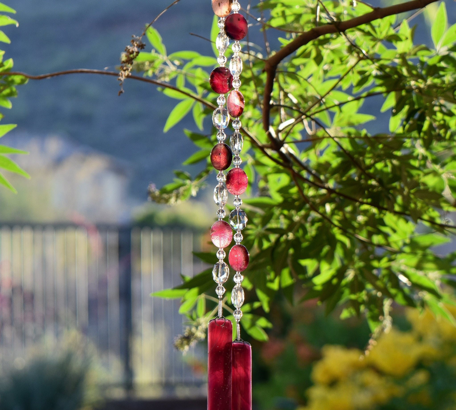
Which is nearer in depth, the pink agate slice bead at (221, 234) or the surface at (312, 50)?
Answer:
The pink agate slice bead at (221, 234)
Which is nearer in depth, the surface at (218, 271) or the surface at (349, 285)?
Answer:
The surface at (218, 271)
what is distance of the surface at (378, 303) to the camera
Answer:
72 centimetres
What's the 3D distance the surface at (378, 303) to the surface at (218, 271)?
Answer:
27 centimetres
